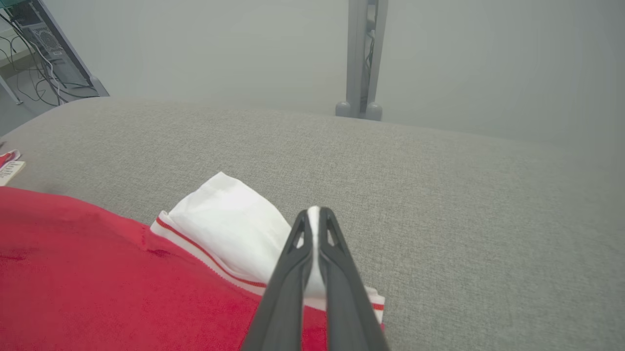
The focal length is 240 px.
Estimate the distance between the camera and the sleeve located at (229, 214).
Approximately 12.8 centimetres.
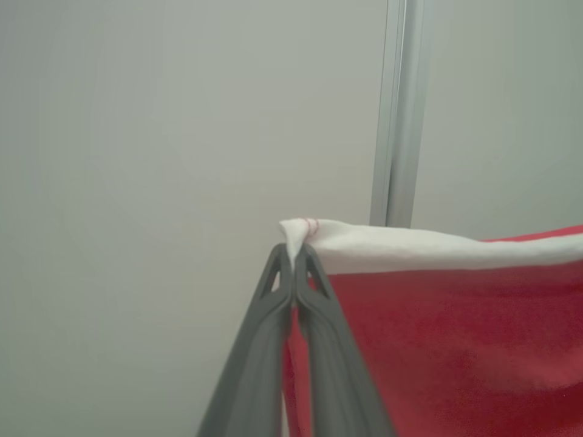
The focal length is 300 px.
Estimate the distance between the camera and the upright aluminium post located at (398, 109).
Approximately 42.3 centimetres.
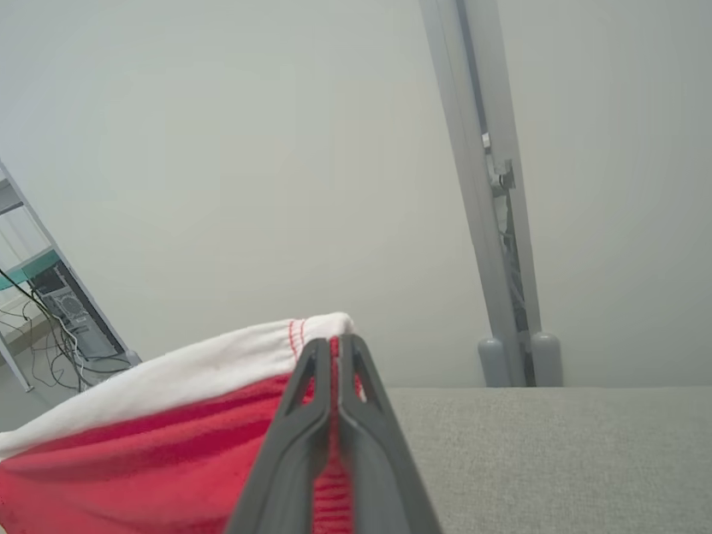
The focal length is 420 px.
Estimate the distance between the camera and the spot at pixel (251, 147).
Approximately 66.2 centimetres.
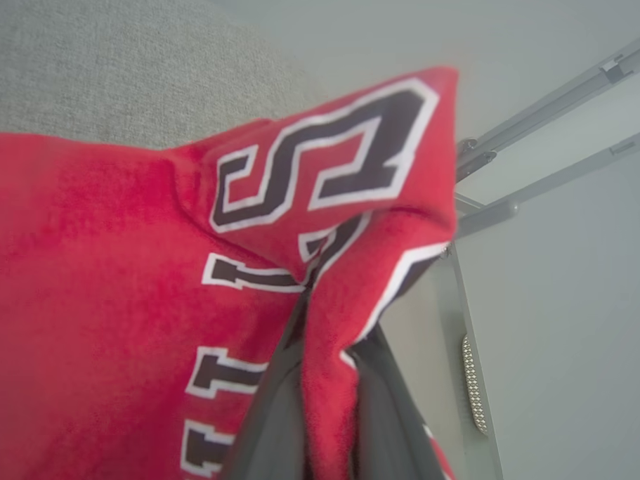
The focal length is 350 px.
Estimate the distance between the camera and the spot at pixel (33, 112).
Approximately 14.7 centimetres.
